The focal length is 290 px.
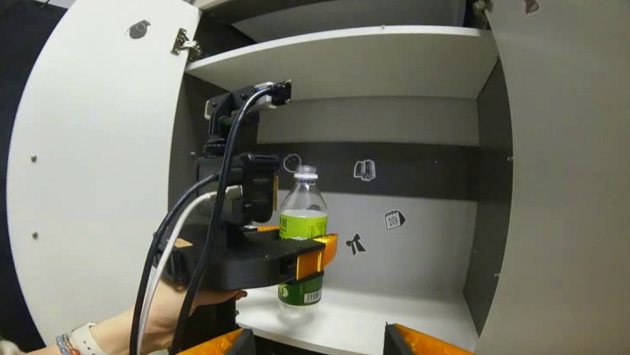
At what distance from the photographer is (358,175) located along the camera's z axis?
55.4 centimetres

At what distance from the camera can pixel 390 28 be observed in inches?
12.31

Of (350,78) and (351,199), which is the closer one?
(350,78)

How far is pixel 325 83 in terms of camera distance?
20.14 inches

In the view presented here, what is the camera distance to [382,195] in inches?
20.97

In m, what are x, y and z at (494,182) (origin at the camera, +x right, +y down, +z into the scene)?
(0.260, 0.001, 0.344)

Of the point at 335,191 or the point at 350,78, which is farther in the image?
the point at 335,191

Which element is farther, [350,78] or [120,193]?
[350,78]

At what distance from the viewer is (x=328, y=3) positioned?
448 millimetres

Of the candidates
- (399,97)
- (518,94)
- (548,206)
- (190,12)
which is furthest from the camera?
(399,97)

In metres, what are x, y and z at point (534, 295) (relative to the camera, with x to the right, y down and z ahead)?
(0.166, 0.093, 0.141)

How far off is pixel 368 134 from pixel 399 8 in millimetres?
316

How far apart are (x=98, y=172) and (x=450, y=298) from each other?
0.619 meters

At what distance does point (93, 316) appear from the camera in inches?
9.50

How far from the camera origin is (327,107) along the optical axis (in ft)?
1.959

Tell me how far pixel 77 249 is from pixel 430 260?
58.8cm

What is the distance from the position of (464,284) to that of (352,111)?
0.468 meters

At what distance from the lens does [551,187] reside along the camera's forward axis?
149 millimetres

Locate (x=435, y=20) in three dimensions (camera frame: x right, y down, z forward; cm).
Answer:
(24.8, -38.3, 45.8)

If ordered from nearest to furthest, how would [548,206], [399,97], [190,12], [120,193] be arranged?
1. [548,206]
2. [120,193]
3. [190,12]
4. [399,97]

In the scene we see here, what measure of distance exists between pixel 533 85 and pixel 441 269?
433 mm

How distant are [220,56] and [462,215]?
0.539m

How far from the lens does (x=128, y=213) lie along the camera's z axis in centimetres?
32.8
